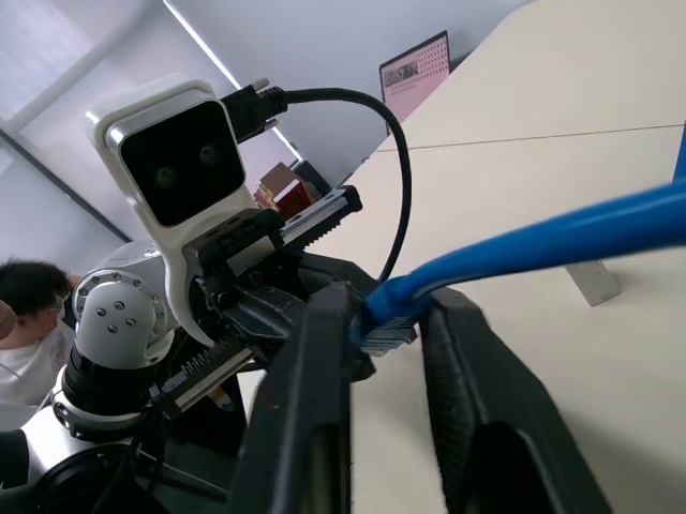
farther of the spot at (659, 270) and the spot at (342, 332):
the spot at (659, 270)
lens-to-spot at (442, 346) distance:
73 mm
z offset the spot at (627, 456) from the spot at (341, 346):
111 mm
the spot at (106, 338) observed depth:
237 mm
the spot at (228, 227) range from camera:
165 mm
